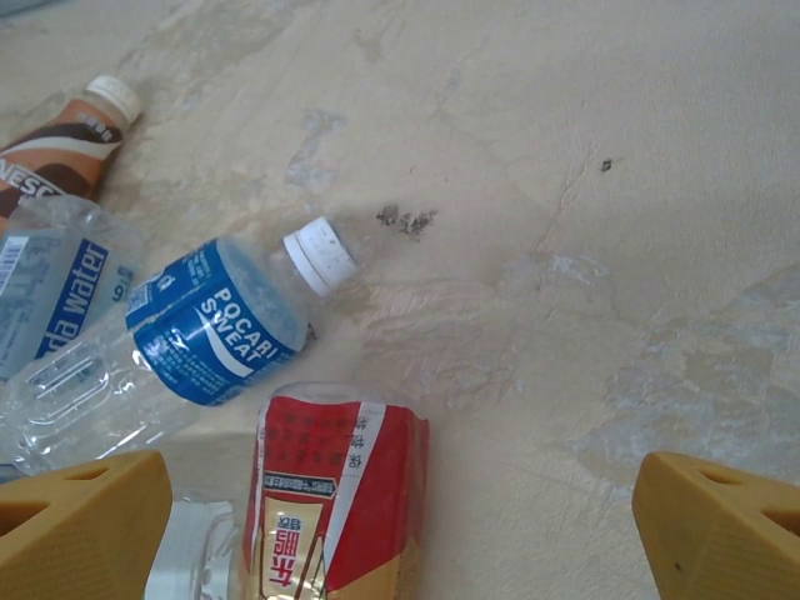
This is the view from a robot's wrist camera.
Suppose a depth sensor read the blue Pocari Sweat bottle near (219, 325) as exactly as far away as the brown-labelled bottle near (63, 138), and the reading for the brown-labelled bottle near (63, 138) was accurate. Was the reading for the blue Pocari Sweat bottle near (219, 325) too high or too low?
too high
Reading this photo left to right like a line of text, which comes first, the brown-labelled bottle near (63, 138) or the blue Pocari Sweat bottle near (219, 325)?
the brown-labelled bottle
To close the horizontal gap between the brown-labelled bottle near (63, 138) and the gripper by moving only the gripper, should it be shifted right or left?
left
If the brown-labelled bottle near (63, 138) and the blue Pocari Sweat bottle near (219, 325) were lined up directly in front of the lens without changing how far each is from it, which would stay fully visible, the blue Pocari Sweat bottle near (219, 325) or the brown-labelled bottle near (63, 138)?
the blue Pocari Sweat bottle
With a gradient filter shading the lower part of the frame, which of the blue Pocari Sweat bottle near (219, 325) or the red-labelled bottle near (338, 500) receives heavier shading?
the red-labelled bottle
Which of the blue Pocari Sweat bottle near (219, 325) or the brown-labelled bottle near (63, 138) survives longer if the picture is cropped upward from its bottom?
the brown-labelled bottle
